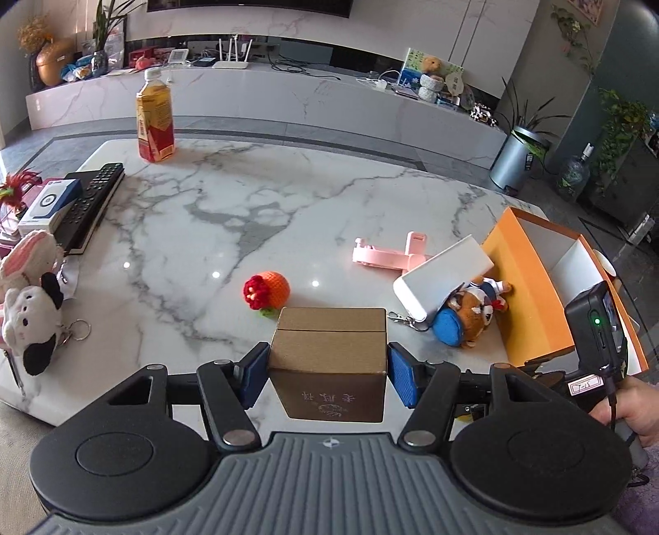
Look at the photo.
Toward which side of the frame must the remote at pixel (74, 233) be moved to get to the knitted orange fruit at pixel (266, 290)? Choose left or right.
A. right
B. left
A
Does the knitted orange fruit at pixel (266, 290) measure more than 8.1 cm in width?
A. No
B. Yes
A
